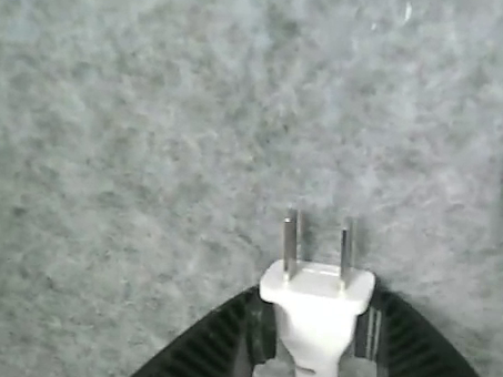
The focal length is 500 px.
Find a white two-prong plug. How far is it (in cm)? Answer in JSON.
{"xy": [319, 297], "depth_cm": 11.5}
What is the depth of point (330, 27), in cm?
10.2
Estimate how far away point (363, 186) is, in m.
0.115
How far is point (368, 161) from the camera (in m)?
0.112
